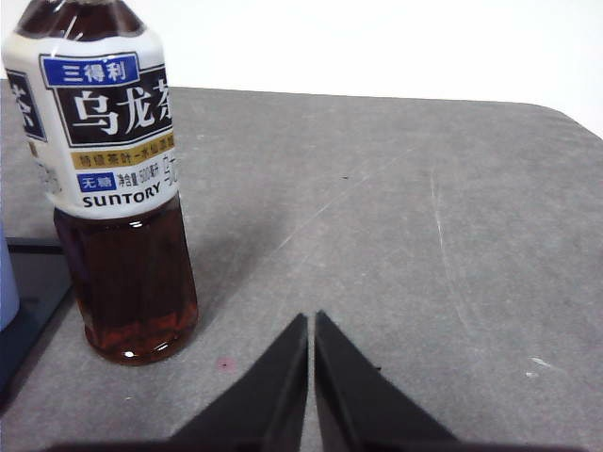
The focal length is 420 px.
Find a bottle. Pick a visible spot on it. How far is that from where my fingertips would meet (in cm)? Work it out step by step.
Where the fingertips would meet: pixel (312, 326), depth ≈ 12.3 cm
Bottle: pixel (85, 66), depth ≈ 15.4 cm
Ahead = object depth - fingertip depth = 15.4 - 12.3 = 3.1 cm
Right of the fingertips ≈ -8.2 cm
Down from the fingertips ≈ -8.7 cm
Distance = √(ahead² + right² + down²) = √(3.1² + (-8.2)² + (-8.7)²) = 12.4 cm
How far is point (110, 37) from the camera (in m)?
0.157
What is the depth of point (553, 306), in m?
0.301
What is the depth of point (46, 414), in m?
0.216
